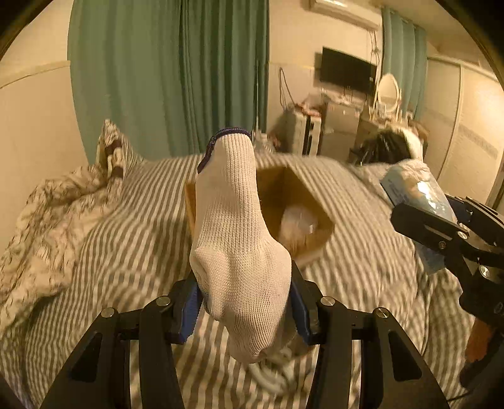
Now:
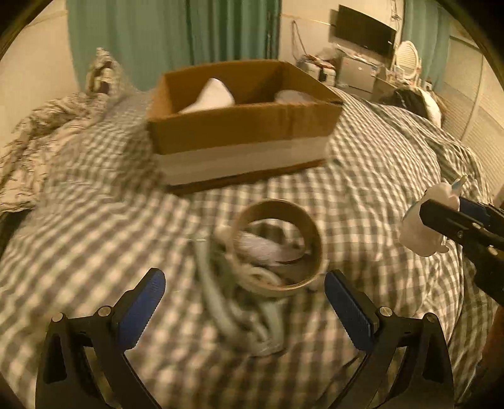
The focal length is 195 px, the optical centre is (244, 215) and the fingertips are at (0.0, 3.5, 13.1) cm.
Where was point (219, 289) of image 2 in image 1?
[257, 363]
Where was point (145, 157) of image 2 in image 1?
[175, 260]
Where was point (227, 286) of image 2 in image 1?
[261, 361]
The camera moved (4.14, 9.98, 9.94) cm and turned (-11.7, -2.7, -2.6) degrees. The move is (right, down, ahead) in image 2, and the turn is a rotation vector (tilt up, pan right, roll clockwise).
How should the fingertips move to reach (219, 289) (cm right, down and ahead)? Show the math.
Match in image 1: (257, 363)
Lens distortion: too large to triangulate
Depth by eye: about 16.1 cm
Right of the camera: about -2.3 cm
Down from the camera: about 6.5 cm
Offset = (right, down, depth) - fingertips = (-2.3, 6.5, 16.1) - (0.0, 3.5, 13.1) = (-2.3, 3.0, 3.0) cm
Between the fingers? no
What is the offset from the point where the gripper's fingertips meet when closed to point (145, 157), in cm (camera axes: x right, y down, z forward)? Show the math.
Match in image 1: (175, 260)
Lens distortion: too large to triangulate
Depth by eye: about 25.9 cm
Right of the camera: about -15.2 cm
Down from the camera: about -8.9 cm
Offset = (right, down, depth) - fingertips = (-15.2, -8.9, 25.9) - (0.0, 3.5, 13.1) = (-15.2, -12.4, 12.8) cm
Between the fingers? no
